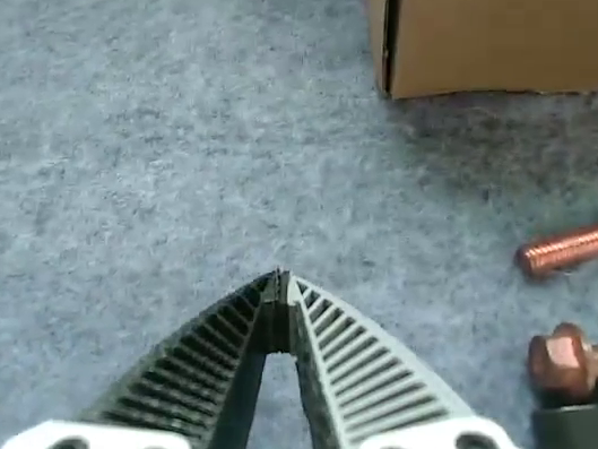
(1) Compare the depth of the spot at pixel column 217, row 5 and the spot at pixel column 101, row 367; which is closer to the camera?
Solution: The spot at pixel column 101, row 367 is the nearer one.
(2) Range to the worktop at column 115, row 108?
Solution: It's about 159 mm away.
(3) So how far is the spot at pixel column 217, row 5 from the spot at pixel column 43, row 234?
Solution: Roughly 92 mm.
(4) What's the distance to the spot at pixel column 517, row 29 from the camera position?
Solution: It's about 134 mm away.
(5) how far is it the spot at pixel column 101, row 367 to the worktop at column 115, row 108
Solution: Close to 77 mm.
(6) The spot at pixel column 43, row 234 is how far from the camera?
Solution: About 148 mm.
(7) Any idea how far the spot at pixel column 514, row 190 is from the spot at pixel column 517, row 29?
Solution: ~45 mm
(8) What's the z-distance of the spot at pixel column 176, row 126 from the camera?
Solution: Looks like 157 mm.
